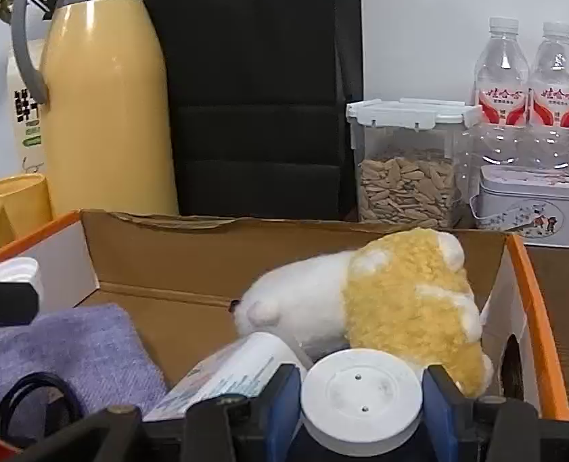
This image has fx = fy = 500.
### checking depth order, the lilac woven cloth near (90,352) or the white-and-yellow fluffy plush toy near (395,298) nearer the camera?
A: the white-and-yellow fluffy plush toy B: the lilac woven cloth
A

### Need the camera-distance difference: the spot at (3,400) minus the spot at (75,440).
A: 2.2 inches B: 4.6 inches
B

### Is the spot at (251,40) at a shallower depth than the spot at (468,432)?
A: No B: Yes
A

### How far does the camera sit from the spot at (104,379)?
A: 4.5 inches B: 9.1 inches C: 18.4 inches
B

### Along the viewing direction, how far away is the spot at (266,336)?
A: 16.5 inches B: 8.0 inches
B

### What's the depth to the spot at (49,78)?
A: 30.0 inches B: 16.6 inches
B

